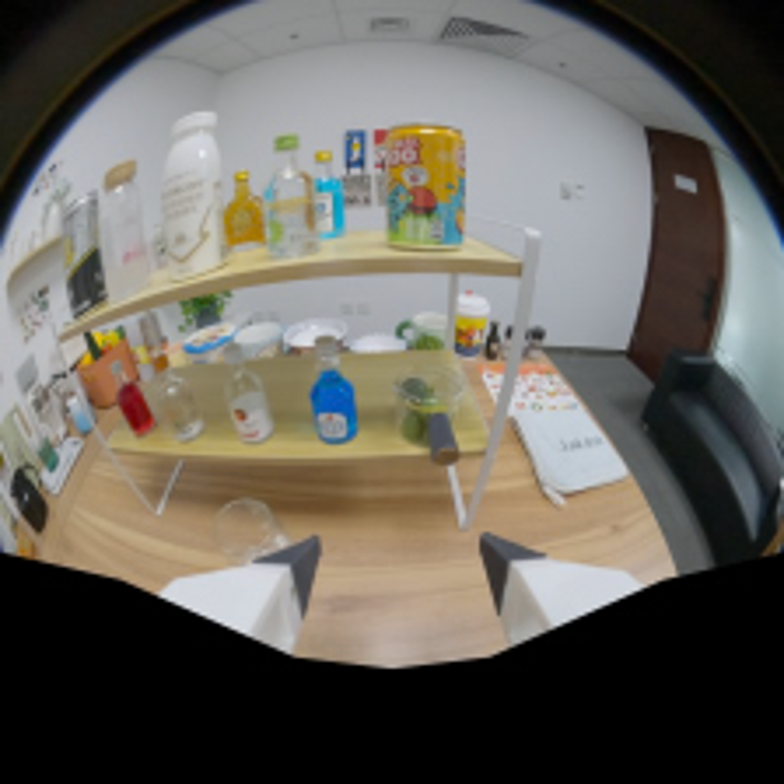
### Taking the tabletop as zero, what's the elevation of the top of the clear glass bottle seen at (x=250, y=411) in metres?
roughly 0.247 m

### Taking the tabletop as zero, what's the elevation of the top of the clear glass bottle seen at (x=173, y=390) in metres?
roughly 0.233 m

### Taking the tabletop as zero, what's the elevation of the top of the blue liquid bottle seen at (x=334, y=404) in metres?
roughly 0.253 m

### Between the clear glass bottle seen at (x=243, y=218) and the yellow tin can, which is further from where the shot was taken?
the clear glass bottle

